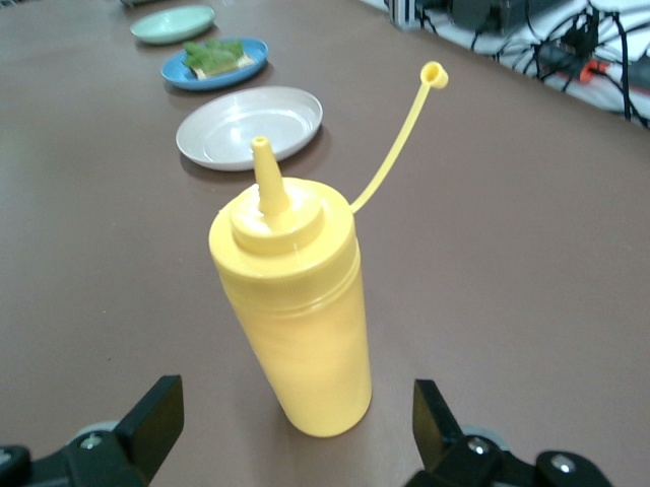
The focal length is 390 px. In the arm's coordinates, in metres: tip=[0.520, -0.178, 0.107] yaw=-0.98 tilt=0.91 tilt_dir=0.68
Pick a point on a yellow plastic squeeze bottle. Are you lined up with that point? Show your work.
Yellow plastic squeeze bottle: at (285, 253)
Spot straight below the gripper: (332, 467)
Gap right in the image: about 0.003 m
Gap up in the image: about 0.026 m
Image right, in the arm's axes = (cos(yaw), sin(yaw)) = (cos(-0.98), sin(-0.98)) = (0.557, -0.830)
Image up, in the arm's axes = (-sin(yaw), cos(yaw)) = (0.830, 0.557)
Move = gap right * image right + gap up * image up = 0.003 * (0.557, -0.830) + 0.026 * (0.830, 0.557) = (0.023, 0.012) m
New position = tip + move = (0.520, -0.178) + (0.023, 0.012) = (0.543, -0.166) m
Length of the move = sqrt(0.023^2 + 0.012^2) = 0.026 m
Lined up (within 0.02 m)? 0.026 >= 0.02, so no
